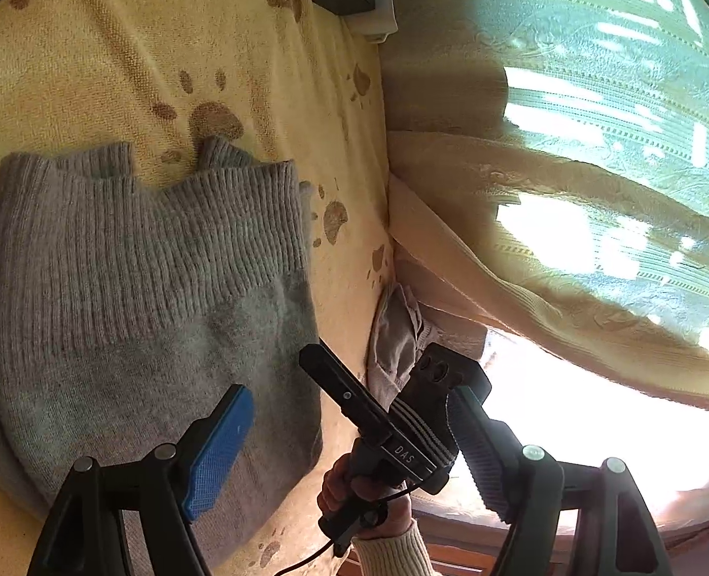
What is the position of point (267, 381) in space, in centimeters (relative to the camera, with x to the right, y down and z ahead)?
(-5.1, 5.5, 17.3)

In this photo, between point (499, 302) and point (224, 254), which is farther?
point (499, 302)

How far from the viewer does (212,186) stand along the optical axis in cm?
13.5

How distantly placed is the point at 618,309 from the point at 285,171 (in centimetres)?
44.8

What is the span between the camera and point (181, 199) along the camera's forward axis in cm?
12.4

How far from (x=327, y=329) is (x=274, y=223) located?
16.0cm

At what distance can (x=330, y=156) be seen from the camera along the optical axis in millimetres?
261

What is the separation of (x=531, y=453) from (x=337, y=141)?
0.276 m

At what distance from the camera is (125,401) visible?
93 millimetres

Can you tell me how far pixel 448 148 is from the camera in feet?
1.095

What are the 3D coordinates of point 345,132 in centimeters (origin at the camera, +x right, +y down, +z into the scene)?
(-0.8, -15.0, 27.6)

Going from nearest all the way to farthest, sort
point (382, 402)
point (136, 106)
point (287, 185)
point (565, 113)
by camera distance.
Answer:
point (136, 106)
point (287, 185)
point (565, 113)
point (382, 402)

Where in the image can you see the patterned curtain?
(613,160)

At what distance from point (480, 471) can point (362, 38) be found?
385 mm

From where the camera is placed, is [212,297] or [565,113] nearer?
[212,297]

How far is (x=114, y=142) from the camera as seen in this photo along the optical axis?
3.70 inches

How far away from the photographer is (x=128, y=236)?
0.320 ft

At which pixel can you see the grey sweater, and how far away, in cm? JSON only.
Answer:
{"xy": [142, 292], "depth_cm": 10.4}

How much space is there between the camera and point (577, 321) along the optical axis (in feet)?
1.104
